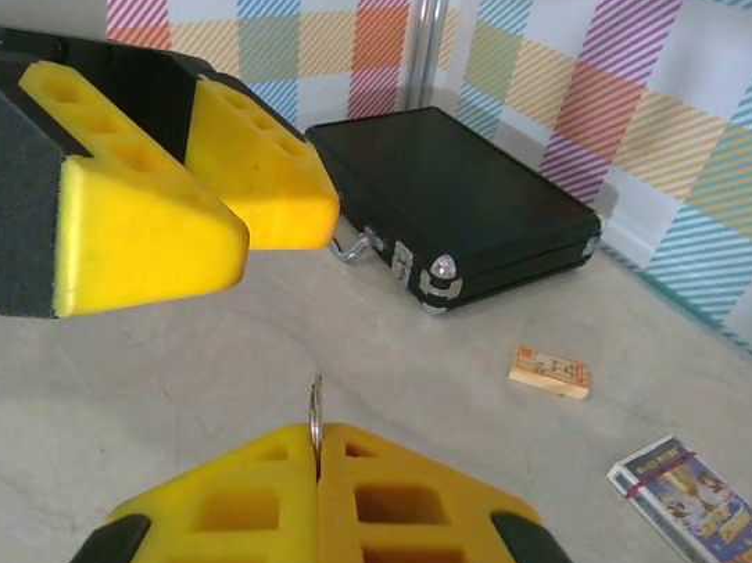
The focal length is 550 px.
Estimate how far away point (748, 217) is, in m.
0.49
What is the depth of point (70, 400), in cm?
41.4
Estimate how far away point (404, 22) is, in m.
0.80
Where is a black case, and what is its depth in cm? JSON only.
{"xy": [441, 194], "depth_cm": 54.9}
